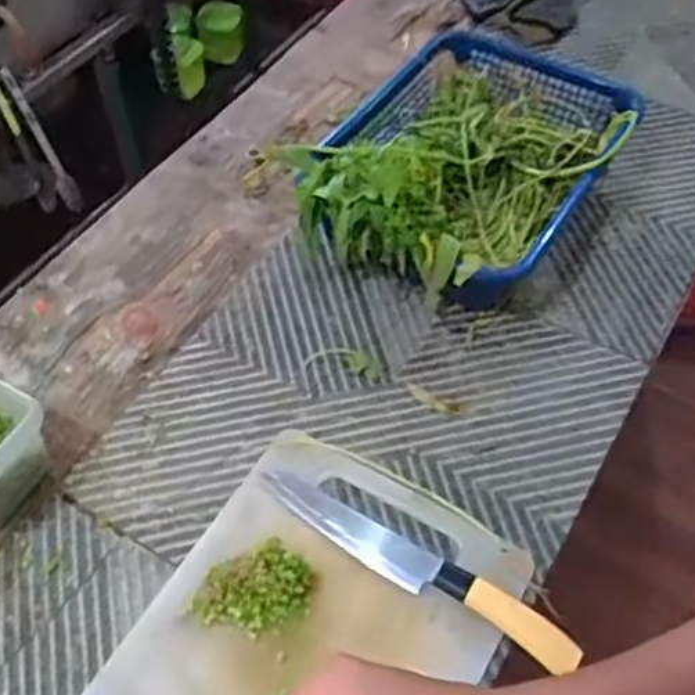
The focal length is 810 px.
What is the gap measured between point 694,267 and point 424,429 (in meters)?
0.37

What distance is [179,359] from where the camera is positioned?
782mm

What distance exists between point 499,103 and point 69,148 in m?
1.16

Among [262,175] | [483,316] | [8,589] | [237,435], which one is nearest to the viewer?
[8,589]

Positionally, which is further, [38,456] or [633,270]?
[633,270]

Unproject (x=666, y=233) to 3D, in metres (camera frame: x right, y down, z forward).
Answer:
(0.357, -0.127, 0.922)

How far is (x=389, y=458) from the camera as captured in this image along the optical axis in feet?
2.39

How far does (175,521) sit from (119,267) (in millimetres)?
308

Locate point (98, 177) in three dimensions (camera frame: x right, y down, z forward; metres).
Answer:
(-0.569, -0.388, 1.848)

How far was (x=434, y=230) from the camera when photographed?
30.22 inches

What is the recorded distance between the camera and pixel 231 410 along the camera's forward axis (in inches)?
29.66

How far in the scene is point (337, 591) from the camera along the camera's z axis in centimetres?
64.2

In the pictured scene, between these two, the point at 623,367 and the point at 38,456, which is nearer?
the point at 38,456

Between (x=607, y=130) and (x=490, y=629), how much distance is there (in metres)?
0.57

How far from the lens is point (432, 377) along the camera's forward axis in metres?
0.78

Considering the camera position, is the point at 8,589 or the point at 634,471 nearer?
the point at 8,589

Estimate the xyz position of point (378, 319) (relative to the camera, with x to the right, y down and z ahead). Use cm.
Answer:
(3.1, -2.8, 81.0)

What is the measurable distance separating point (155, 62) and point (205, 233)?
3.035 feet

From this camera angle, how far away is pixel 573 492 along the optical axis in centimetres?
71.2

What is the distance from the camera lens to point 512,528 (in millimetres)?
686

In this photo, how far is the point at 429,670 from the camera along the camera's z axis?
62.1 centimetres

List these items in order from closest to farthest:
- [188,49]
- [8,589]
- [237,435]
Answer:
[8,589]
[237,435]
[188,49]

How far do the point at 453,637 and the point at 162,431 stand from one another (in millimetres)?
313
